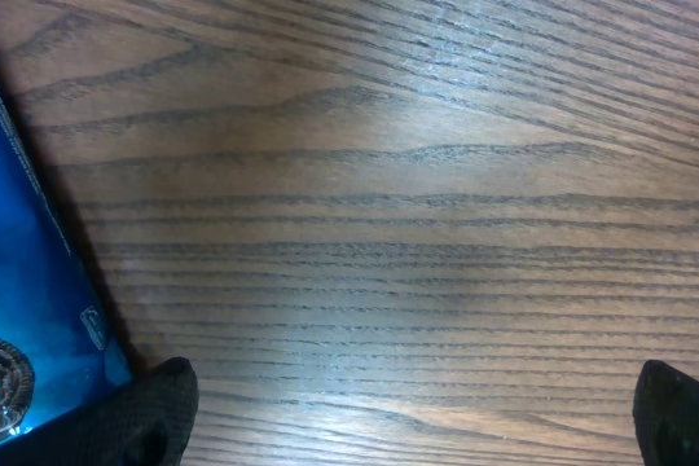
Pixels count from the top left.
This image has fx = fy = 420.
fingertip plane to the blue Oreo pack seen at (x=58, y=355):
2.4 centimetres.
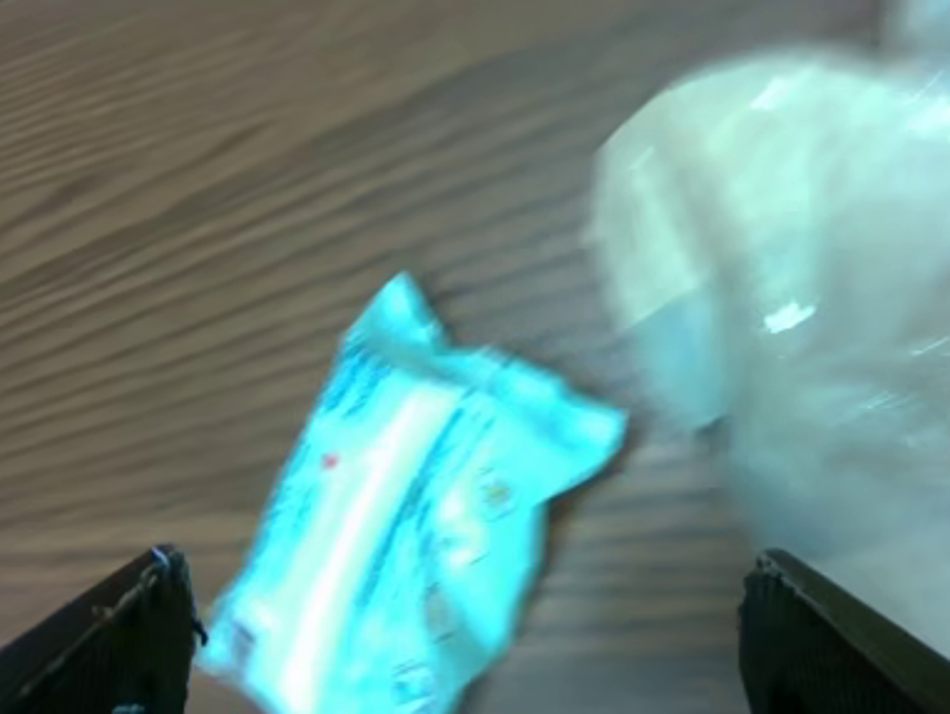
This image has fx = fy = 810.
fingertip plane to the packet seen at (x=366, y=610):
7.5 centimetres.
